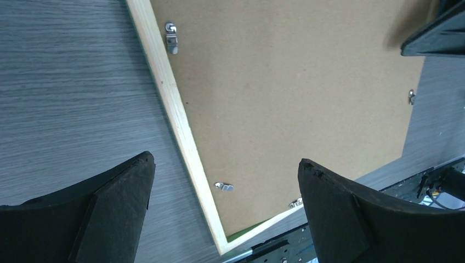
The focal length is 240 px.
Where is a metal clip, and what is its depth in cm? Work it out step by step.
Location: (171, 36)
Edge pixels: (171, 22), (172, 53)
Size in the image = sqrt((172 - 171)**2 + (53 - 22)**2) = 31 px
Actual size ~ 2.4 cm
Depth = focal length * actual size / size in the image = 240 * 2.4 / 31 = 18.6 cm
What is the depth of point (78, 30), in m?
0.169
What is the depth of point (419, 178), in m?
0.563
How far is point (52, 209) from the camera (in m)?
0.064
